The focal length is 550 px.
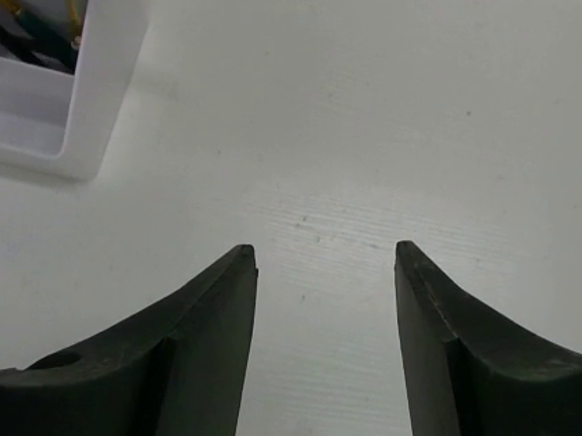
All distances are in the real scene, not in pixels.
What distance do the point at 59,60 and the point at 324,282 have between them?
9.57 inches

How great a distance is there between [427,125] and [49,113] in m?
0.287

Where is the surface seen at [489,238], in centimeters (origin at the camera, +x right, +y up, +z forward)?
(15.8, -1.6, 42.6)

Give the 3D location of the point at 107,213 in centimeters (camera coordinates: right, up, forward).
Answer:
(-13.2, 0.4, 41.3)

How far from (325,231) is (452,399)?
0.346 m

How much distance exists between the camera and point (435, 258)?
0.421 m

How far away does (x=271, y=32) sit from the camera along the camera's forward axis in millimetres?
444

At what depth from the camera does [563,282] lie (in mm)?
424

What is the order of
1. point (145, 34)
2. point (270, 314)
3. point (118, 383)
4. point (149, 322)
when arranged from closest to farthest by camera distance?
point (118, 383) → point (149, 322) → point (270, 314) → point (145, 34)

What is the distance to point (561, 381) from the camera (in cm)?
4.1

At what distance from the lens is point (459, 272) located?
0.420m

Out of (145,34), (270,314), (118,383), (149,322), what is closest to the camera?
(118,383)

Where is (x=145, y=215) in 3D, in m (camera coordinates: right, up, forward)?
(-0.106, 0.002, 0.415)

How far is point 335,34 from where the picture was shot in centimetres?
44.7

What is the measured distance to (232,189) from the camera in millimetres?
421

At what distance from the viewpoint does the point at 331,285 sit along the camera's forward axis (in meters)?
0.413

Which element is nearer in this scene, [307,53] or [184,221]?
[184,221]

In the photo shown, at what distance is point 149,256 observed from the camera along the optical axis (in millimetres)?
410

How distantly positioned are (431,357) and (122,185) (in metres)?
0.359

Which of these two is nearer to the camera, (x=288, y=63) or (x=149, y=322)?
(x=149, y=322)

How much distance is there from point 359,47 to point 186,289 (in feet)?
1.232

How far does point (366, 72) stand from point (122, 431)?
411 mm

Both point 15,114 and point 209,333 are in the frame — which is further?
point 15,114
